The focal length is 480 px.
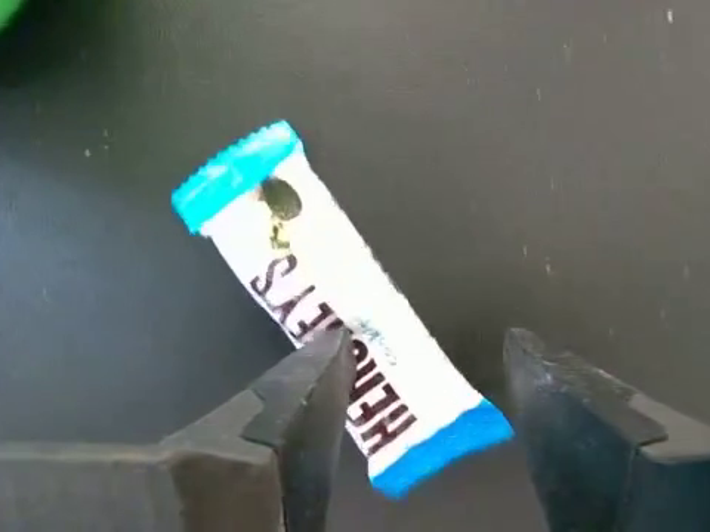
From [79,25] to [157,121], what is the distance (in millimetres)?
29

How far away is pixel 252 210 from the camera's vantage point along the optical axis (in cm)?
10.9

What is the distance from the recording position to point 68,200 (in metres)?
0.121

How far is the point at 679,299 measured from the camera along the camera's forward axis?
0.117 metres

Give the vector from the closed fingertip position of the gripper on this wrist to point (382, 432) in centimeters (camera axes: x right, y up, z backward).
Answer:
(-1.1, -1.9, -0.2)

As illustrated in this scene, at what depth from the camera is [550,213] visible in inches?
4.62

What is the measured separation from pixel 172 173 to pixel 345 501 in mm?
93

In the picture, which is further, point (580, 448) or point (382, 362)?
point (382, 362)

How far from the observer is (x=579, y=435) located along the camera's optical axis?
0.232 ft

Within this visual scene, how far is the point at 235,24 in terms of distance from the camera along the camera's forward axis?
0.118 meters

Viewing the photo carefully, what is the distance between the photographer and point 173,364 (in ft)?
0.401

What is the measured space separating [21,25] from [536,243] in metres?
0.136

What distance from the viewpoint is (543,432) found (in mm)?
83

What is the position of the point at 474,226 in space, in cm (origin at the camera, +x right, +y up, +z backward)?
(3.0, 1.0, -11.8)

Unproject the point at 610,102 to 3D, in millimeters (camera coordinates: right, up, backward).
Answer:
(64, 41, -116)

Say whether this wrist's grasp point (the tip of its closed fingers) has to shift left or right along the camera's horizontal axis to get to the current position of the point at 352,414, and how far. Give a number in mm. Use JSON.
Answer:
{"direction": "left", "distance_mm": 18}

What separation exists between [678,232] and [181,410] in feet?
0.439

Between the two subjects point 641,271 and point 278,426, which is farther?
point 641,271

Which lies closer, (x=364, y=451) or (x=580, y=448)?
(x=580, y=448)

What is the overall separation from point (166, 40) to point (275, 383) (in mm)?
91

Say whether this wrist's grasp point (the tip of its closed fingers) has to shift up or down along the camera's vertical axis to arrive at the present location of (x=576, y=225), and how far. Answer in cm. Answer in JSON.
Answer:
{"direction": "up", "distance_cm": 3.0}

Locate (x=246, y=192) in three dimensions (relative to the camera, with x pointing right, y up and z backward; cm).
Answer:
(-2.4, 1.6, -10.9)

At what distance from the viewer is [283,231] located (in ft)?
0.359

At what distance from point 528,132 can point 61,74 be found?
0.115 meters

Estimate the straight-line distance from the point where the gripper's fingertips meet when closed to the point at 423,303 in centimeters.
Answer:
1.5
